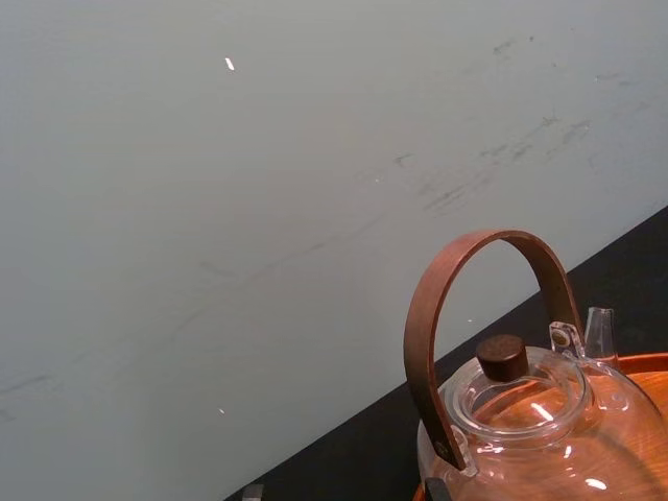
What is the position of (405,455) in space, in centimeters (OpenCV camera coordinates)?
(5.8, 17.7, 35.5)

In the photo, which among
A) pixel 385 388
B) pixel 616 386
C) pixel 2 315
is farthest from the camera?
pixel 385 388

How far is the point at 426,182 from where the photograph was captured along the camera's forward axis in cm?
42.6

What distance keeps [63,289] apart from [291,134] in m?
0.240

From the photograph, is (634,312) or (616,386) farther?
(634,312)

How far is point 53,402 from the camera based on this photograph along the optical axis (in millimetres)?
361

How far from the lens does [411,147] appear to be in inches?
16.37

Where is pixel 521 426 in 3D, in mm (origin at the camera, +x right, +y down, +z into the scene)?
(89, 85, 199)

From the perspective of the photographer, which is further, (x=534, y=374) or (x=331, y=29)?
(x=331, y=29)

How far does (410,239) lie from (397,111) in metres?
0.129

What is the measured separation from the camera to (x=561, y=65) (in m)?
0.452

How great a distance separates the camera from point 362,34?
1.258ft

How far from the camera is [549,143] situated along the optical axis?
46.4 centimetres

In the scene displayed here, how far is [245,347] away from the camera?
399 millimetres

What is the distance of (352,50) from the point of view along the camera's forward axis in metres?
0.383

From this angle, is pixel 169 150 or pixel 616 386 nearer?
pixel 616 386

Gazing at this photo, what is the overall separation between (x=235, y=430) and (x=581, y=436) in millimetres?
322

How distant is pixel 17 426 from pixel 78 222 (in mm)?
187

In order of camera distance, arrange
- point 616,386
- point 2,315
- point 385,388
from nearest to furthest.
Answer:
point 616,386 < point 2,315 < point 385,388

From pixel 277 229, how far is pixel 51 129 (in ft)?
0.654

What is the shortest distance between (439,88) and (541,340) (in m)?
0.267

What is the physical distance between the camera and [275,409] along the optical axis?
0.418 metres

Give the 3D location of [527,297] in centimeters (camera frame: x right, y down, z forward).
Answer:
(21.8, 5.4, 47.3)
